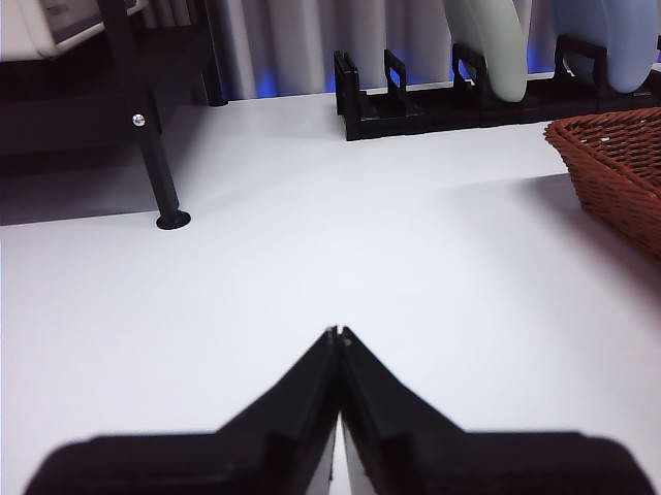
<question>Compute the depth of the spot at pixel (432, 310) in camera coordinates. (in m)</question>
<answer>It's 0.295 m away.</answer>
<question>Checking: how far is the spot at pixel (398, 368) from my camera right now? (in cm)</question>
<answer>The spot at pixel (398, 368) sits about 25.8 cm away.</answer>
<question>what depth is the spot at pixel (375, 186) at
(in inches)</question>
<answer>It's roughly 17.7 in from the lens.</answer>
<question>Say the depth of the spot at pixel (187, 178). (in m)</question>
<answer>That's 0.485 m.</answer>
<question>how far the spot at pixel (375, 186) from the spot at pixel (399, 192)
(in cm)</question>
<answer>Looks like 2.6 cm.</answer>
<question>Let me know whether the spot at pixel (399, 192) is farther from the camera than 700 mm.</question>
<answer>No</answer>
